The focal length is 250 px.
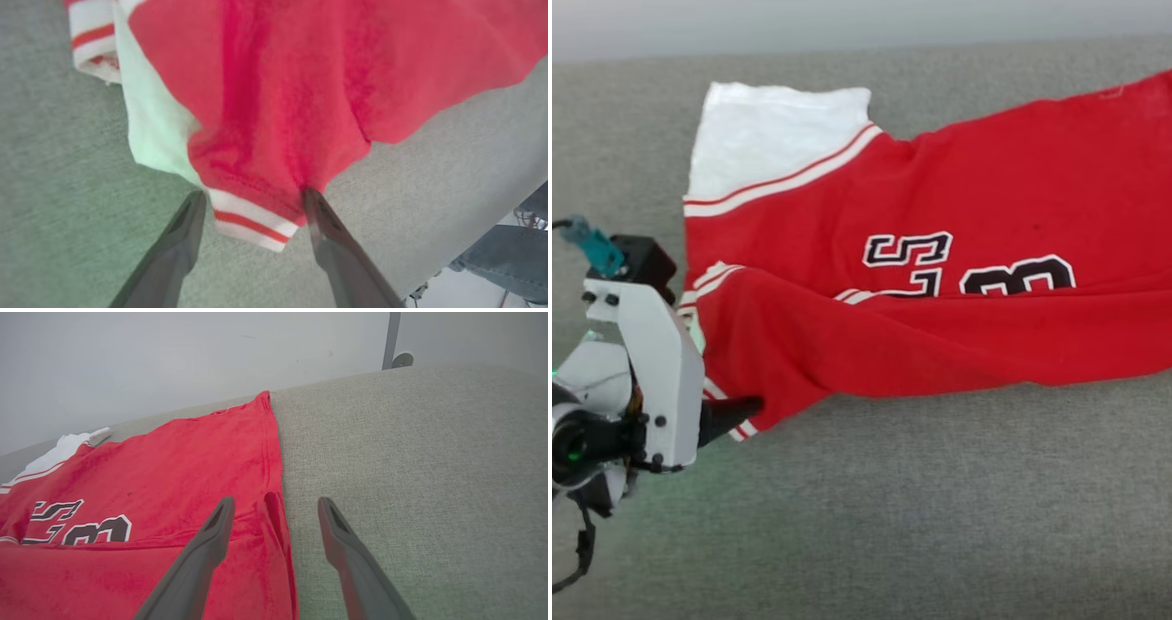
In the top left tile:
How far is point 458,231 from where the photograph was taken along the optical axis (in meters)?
0.232

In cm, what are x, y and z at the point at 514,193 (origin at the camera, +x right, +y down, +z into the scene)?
(25.5, 4.2, 26.4)

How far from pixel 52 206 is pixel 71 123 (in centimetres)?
3.7

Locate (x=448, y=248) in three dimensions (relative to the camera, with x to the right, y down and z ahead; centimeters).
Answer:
(16.1, 8.8, 23.1)

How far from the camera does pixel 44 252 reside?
100 mm

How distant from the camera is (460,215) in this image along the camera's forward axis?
0.741ft

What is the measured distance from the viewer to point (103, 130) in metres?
0.103

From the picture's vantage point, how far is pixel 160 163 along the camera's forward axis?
0.100 meters

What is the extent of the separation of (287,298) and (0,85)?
185mm

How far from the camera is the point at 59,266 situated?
10.3 cm

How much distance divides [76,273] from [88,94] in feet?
0.269

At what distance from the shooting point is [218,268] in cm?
13.3

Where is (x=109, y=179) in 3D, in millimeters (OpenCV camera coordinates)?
(-74, 12, 106)

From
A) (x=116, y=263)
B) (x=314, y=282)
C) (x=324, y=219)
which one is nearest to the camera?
(x=324, y=219)

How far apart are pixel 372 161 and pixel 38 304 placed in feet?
0.638

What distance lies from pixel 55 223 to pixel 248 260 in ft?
0.314

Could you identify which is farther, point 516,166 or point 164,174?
point 516,166

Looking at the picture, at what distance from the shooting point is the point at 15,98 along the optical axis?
0.090 m

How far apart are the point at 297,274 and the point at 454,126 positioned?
0.163 meters

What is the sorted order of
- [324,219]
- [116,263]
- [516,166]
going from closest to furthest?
1. [324,219]
2. [116,263]
3. [516,166]

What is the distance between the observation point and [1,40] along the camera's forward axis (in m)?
0.087

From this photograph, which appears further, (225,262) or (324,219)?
(225,262)

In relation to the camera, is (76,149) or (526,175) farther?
(526,175)
